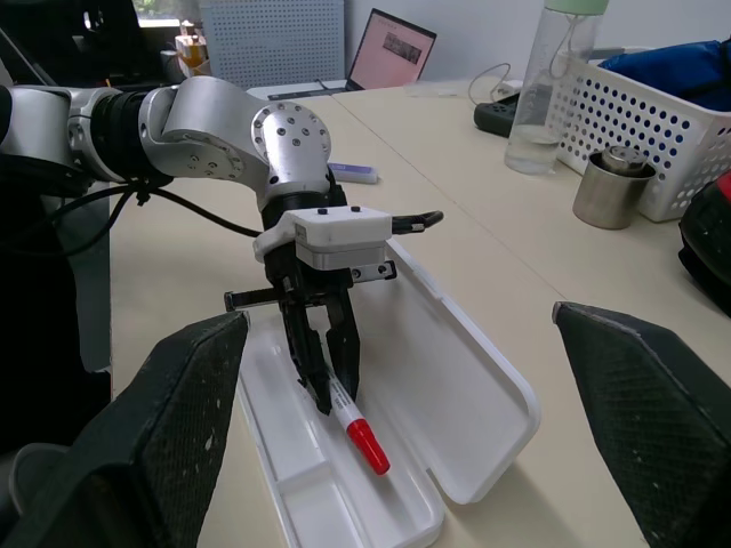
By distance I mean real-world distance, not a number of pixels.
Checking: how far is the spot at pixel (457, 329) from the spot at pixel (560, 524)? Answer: The actual distance between the spot at pixel (457, 329) and the spot at pixel (560, 524) is close to 13.4 cm.
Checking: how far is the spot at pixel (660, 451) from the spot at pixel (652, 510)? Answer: The actual distance between the spot at pixel (660, 451) and the spot at pixel (652, 510) is close to 1.0 cm.
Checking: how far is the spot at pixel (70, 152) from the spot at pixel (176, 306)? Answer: The actual distance between the spot at pixel (70, 152) and the spot at pixel (176, 306) is close to 14.6 cm.
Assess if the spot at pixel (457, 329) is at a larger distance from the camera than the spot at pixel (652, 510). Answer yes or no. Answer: Yes.
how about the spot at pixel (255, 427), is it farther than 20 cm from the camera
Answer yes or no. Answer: Yes.
